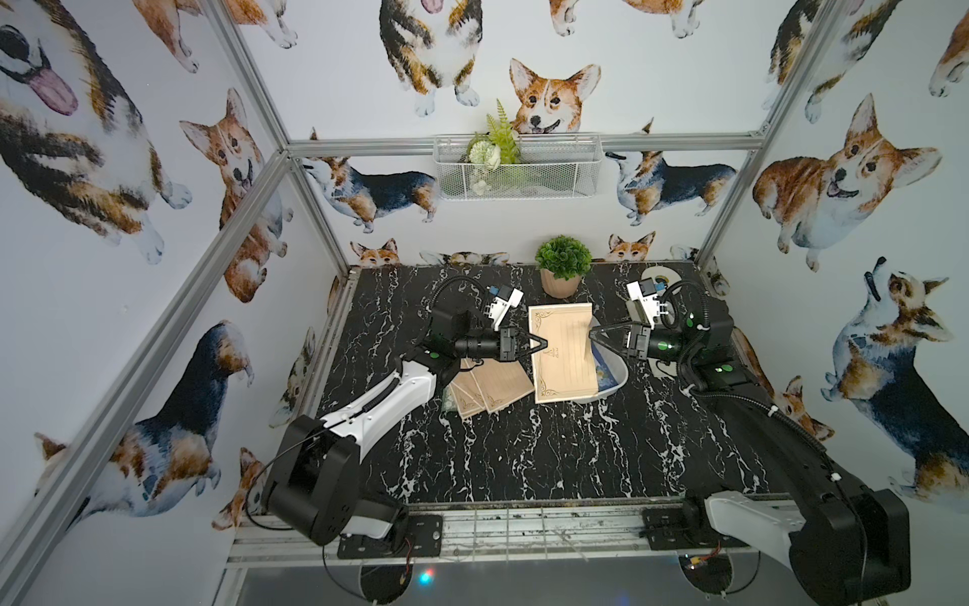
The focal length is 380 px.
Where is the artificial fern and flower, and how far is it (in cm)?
(486, 153), 83.7 cm
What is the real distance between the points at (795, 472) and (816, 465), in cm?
2.4
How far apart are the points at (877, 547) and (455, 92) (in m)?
1.020
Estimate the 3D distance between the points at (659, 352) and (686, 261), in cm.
73.4
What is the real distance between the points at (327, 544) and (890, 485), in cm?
92.1
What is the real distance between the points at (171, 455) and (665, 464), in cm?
93.4
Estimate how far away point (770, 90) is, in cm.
87.5
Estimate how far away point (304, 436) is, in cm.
44.1
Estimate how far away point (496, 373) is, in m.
0.967
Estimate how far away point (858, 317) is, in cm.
73.6
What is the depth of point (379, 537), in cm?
62.1
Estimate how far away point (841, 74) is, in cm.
75.6
